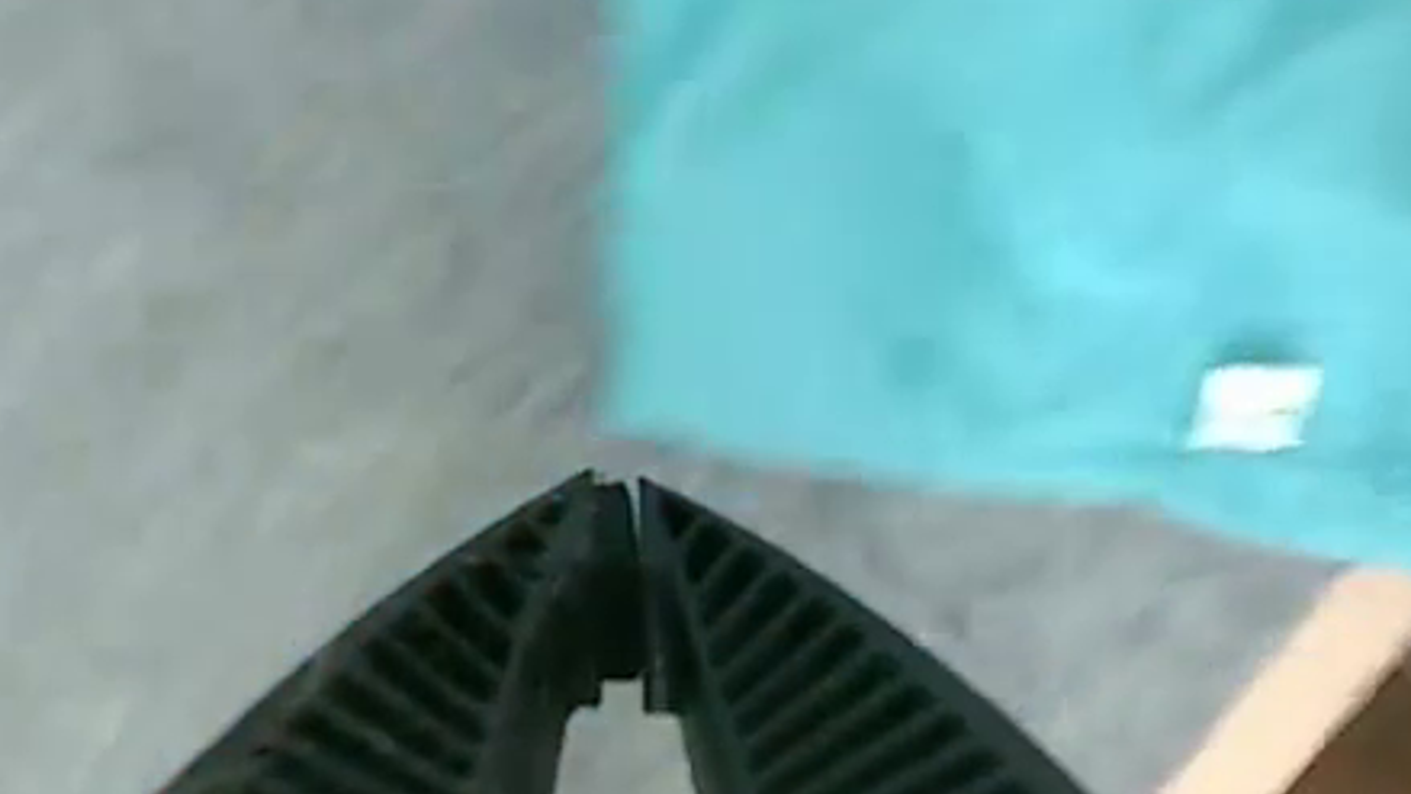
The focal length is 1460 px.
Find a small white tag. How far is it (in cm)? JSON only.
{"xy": [1255, 409], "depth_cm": 23.3}
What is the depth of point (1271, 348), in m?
0.229
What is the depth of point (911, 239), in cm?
21.7
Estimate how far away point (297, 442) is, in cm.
25.3
